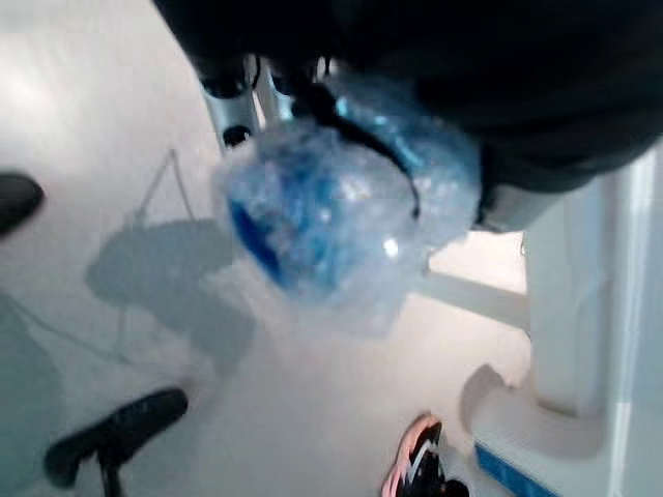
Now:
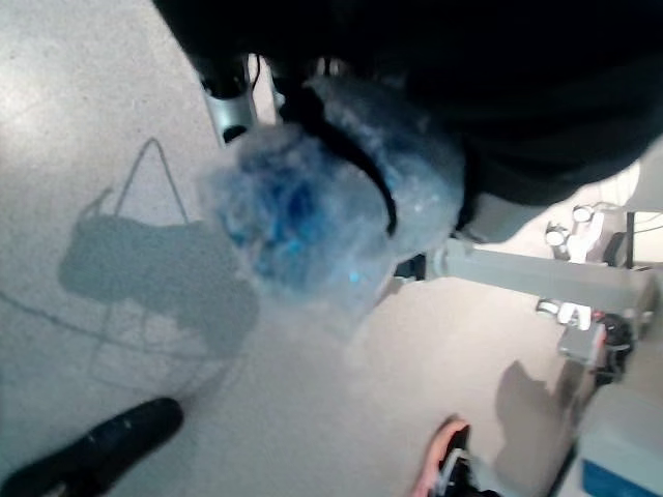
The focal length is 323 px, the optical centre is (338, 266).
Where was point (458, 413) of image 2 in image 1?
[429, 410]
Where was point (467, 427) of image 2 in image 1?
[437, 423]
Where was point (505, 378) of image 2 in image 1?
[472, 379]
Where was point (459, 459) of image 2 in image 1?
[427, 452]
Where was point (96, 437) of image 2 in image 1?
[120, 417]
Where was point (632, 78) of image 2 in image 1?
on the gripper
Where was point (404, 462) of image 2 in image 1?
[379, 451]
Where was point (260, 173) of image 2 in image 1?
moved
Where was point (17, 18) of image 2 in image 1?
[66, 87]
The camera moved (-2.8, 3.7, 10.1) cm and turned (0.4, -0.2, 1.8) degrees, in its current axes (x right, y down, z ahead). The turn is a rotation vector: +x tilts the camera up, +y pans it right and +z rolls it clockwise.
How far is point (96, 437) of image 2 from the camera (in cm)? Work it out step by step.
Same point in image 1: (120, 417)
Lens distortion: small
Corrected for the turn = (120, 417) rotated by (-0.4, 0.2, -1.8) degrees = (126, 426)
Disparity in x = 126 − 96 = 30 px
Pixels from centre = 126 − 338 = -212 px
Depth = (focal length × move right − pixels from centre × move ahead) ÷ disparity = (323 × (-2.8) − (-212) × 10.1) ÷ 30 = (-904.4 − (-2141.2)) ÷ 30 = 1236.8 ÷ 30 = 41.2 cm
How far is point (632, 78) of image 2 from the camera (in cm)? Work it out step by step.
Same point in image 1: it moves with the camera, so can't triangulate
Depth by eye ≈ 5.1 cm
